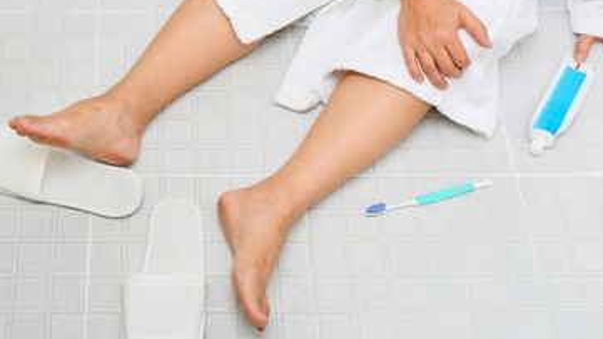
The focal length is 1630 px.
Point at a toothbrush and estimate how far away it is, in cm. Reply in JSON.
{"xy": [428, 197], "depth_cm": 241.2}
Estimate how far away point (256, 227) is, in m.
2.284
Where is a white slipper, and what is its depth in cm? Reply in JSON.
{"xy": [167, 294], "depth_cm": 225.4}
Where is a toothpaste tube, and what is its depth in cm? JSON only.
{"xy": [560, 104], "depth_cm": 252.3}
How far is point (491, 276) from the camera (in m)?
2.353
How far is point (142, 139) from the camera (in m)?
2.431
